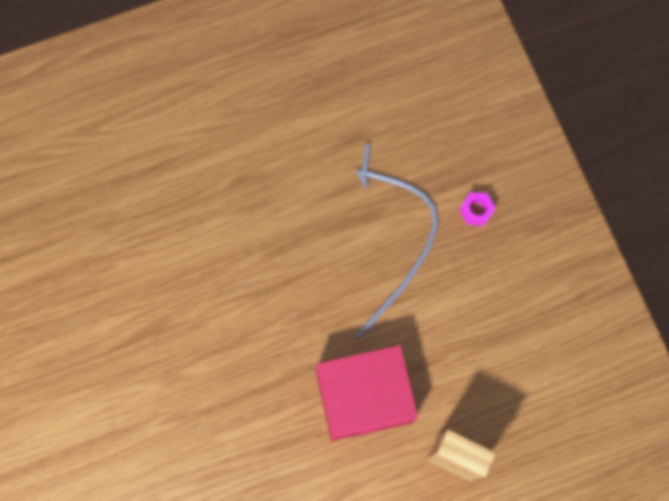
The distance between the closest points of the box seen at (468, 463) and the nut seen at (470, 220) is 7.5 in.
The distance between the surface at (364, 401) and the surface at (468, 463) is 4.0 in.
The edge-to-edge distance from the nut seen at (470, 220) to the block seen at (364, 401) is 5.3 in.
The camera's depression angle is 77 degrees.
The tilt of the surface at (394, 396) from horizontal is 0 degrees.
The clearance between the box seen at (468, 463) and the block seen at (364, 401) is 0.9 in.
